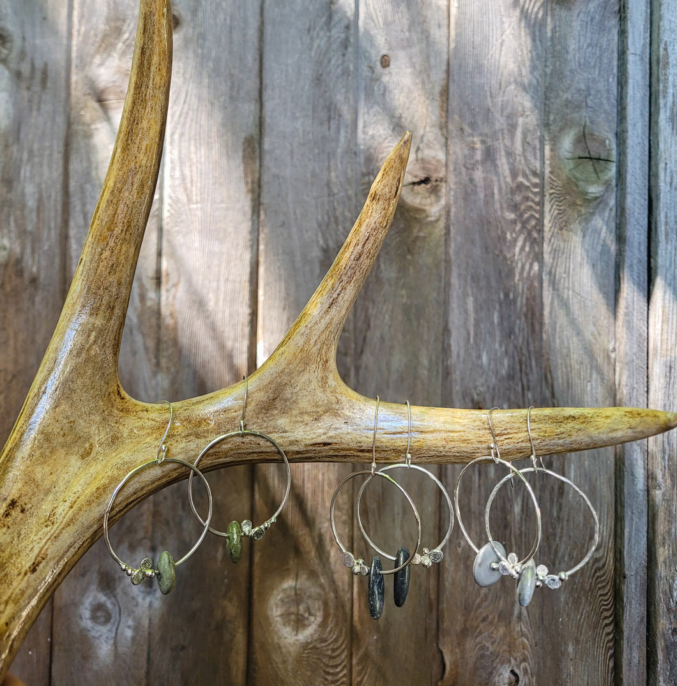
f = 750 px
A ruler laid along the silver hoop earring at column 376, row 560 would read about seventy millimetres.
The estimated width of the round wire hoop at column 587, row 502 is thirty-six millimetres.
The camera sees the silver hoop earring at column 376, row 560 at a depth of two hundred thirty-six millimetres.
The actual distance between the thin silver hoop at column 246, row 522 and the silver ear wire at column 375, row 437 is close to forty-eight millimetres.
